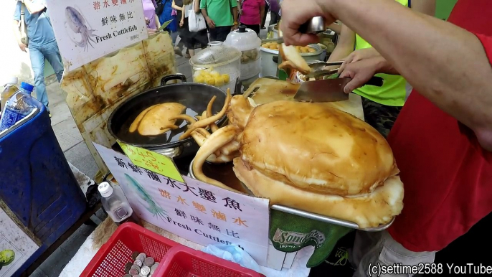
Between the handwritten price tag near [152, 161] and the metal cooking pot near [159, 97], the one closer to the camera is the handwritten price tag.
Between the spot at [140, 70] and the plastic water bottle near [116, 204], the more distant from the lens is the spot at [140, 70].
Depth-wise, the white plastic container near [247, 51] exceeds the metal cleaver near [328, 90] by 0.556 m.
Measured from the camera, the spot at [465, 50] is 0.506 m away.
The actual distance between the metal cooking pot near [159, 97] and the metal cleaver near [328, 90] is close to 0.631 m.
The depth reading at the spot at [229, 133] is 0.804 m.
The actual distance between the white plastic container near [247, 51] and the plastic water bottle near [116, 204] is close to 0.999 m.
